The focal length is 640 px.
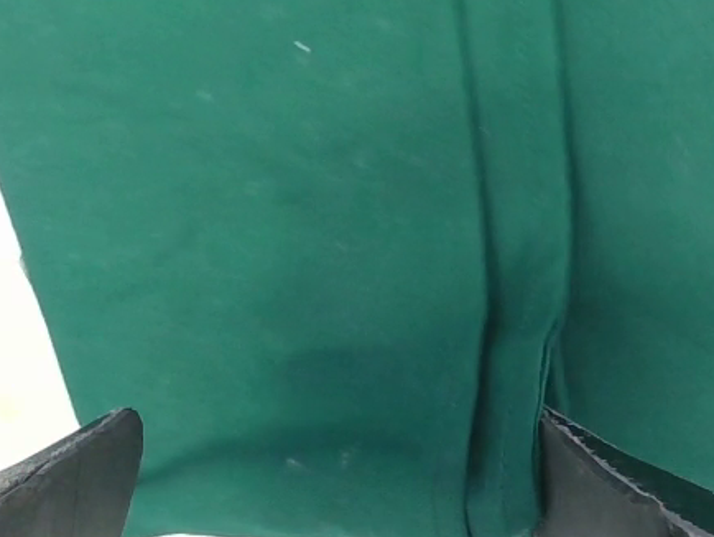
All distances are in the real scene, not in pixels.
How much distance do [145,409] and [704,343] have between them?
0.522ft

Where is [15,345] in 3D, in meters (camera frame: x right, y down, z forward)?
(-0.129, 0.029, 0.240)

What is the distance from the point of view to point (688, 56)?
0.447 feet

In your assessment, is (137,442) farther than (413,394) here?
No

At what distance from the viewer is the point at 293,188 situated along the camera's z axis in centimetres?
17.0

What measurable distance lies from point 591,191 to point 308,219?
2.78 inches

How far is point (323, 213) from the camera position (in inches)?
6.67

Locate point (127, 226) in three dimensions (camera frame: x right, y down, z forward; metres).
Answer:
(-0.067, -0.012, 0.188)

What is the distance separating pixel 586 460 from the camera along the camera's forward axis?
0.105 meters

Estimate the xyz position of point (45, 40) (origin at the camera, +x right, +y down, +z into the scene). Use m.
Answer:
(-0.087, -0.064, 0.183)

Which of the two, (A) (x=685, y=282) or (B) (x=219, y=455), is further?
(B) (x=219, y=455)

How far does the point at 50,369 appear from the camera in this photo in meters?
0.237

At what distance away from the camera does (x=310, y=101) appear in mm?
164

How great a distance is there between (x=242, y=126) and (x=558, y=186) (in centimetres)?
8.2

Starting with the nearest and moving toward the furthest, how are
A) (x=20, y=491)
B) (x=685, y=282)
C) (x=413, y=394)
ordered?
1. (x=20, y=491)
2. (x=685, y=282)
3. (x=413, y=394)

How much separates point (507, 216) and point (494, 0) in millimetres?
49

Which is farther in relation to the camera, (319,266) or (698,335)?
(319,266)

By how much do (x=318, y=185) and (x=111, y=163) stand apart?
63 mm

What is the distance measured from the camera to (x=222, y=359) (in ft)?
0.619

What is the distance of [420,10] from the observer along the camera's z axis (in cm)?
15.3

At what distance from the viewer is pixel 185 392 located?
0.195m

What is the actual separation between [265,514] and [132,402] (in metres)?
0.055

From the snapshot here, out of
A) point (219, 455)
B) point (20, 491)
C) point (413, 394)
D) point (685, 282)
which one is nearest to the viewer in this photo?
point (20, 491)
